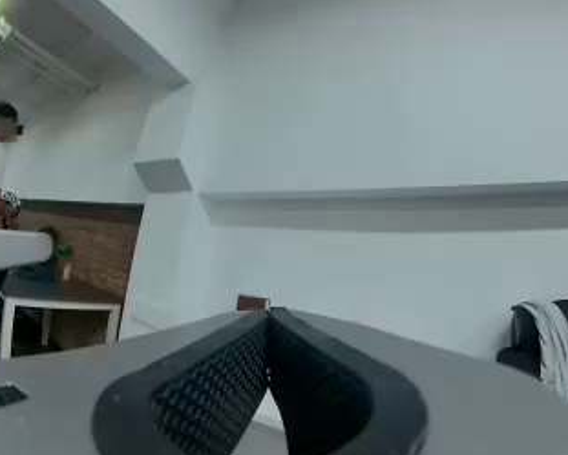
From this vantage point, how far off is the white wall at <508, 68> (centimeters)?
88.8 centimeters
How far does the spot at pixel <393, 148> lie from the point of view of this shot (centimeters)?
105.1 centimeters
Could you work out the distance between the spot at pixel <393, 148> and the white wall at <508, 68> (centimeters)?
66.0 centimeters
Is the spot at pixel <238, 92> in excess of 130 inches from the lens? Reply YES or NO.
NO
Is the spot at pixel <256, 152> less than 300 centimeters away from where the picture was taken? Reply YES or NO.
YES
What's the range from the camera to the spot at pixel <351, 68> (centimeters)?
119.7 centimeters
